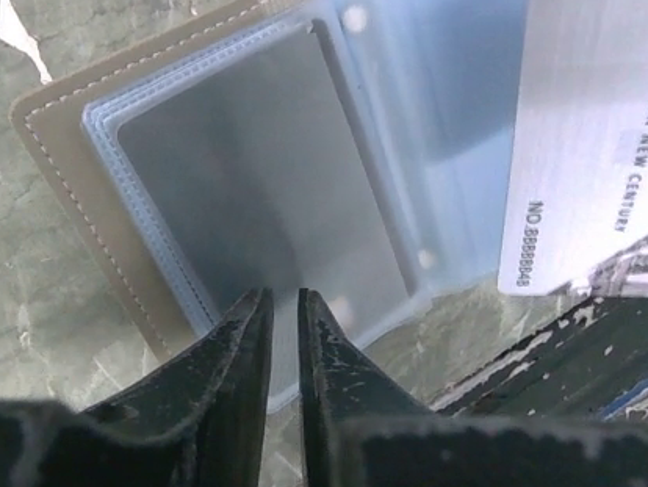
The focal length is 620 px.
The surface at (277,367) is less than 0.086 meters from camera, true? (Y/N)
N

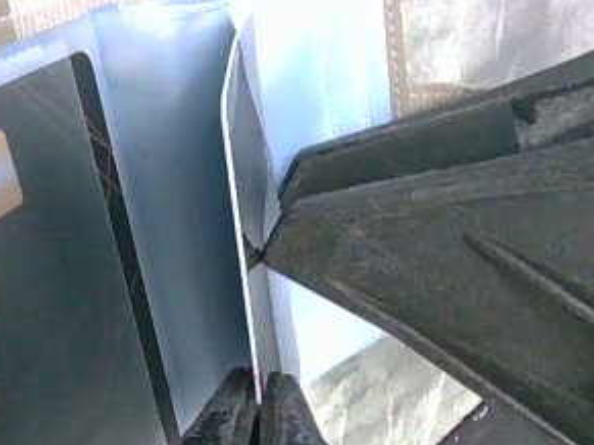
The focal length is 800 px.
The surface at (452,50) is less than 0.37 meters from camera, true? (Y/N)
Y

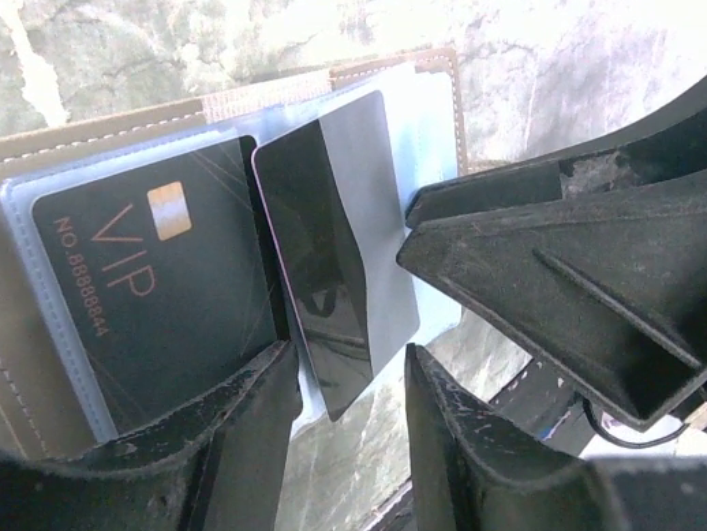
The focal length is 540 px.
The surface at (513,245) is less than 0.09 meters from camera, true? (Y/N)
N

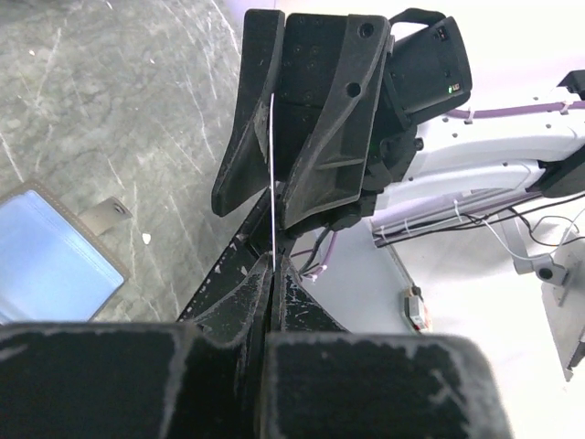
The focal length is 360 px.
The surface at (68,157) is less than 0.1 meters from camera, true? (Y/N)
N

